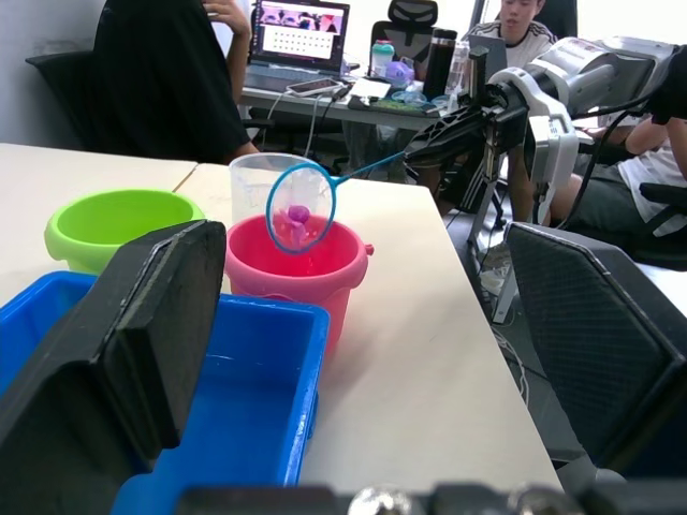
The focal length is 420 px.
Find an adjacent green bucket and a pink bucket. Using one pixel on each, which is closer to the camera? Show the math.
Adjacent green bucket: at (87, 231), depth: about 34.4 cm
Pink bucket: at (273, 279), depth: about 27.6 cm
Comparison: 27.6 < 34.4
Answer: pink bucket
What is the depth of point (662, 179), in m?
1.25
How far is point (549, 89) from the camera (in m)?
0.34
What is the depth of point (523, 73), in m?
0.33
